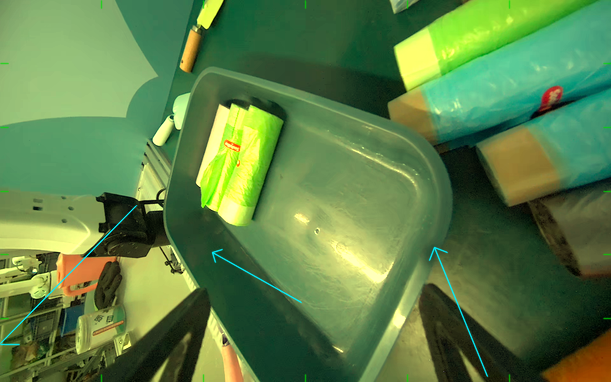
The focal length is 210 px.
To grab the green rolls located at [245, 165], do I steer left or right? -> Going by the photo, left.
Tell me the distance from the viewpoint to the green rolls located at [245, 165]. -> Maybe 28.0 centimeters.
